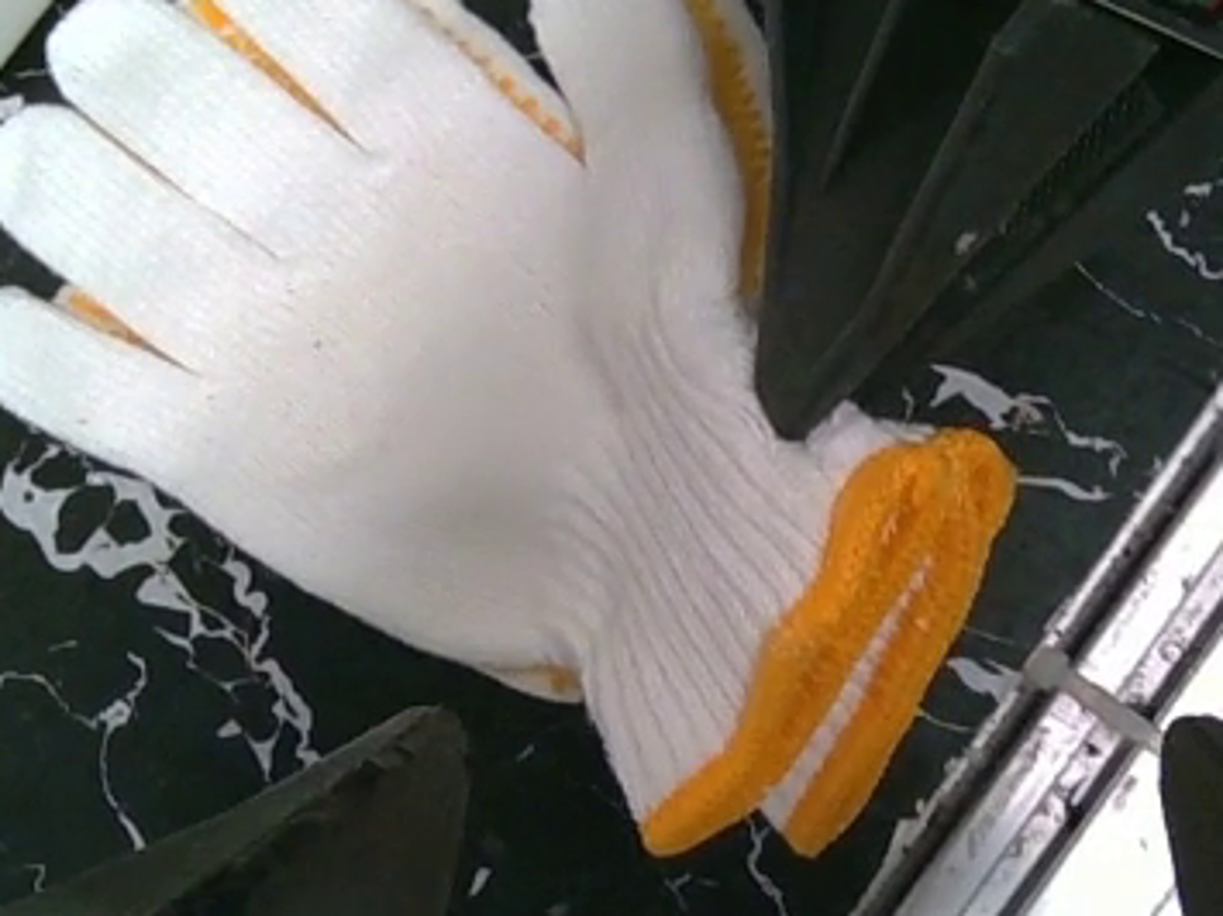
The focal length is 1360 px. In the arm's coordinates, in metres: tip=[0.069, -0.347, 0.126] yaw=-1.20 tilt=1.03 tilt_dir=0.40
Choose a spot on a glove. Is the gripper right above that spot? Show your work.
Glove: pixel (742, 618)
Spot straight below the gripper: (838, 759)
Offset right in the image ≈ -0.013 m
Offset up in the image ≈ 0.021 m
Image right, in the arm's axes = (cos(yaw), sin(yaw)) = (cos(-1.20), sin(-1.20)) = (0.362, -0.932)
Image up, in the arm's axes = (-sin(yaw), cos(yaw)) = (0.932, 0.362)
Move = offset right × image right + offset up × image up = -0.013 × (0.362, -0.932) + 0.021 × (0.932, 0.362) = (0.015, 0.020) m
Target = tip + move = (0.069, -0.347) + (0.015, 0.020) = (0.084, -0.327) m
Distance to move = √(0.015² + 0.020²) = 0.025 m
Lined up (within 0.02 m)? 0.025 ≥ 0.02, so no
